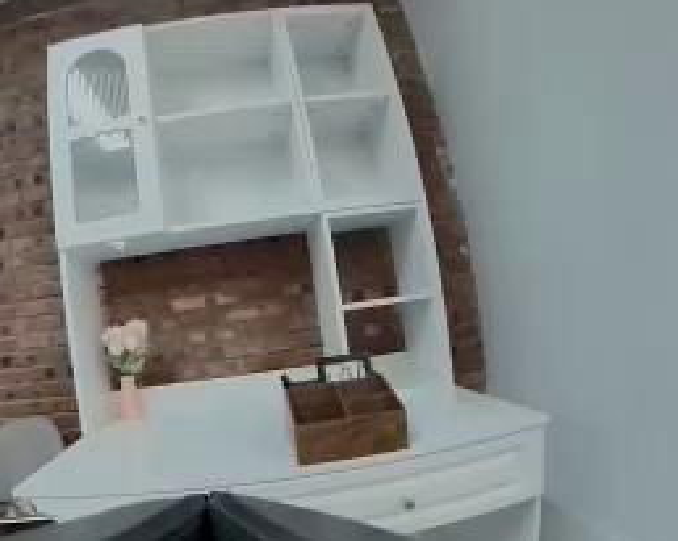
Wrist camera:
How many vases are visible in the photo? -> There is one vase visible.
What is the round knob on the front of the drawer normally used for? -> It is normally used for pulling the drawer open and pushing it closed.
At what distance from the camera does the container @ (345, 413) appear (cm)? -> 68cm, roughly.
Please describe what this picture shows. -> The picture shows a white desk with a shelving hutch against a brick wall, holding a wooden divided caddy and a pink vase of pale flowers, with dark gripper parts visible at the bottom edge.
